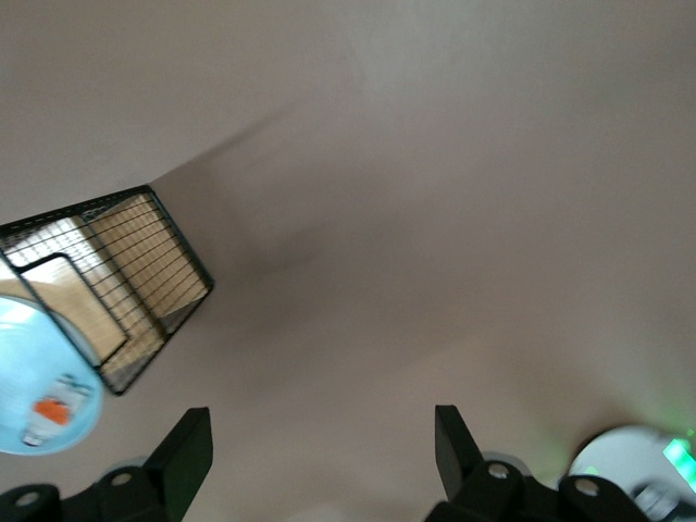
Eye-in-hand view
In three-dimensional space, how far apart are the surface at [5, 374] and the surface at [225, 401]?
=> 28.9 cm
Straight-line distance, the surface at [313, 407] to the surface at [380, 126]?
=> 41.8 cm
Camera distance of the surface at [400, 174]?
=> 52.1 cm
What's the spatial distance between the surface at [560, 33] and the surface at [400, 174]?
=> 23.3 cm
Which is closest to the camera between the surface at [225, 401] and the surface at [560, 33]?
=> the surface at [560, 33]
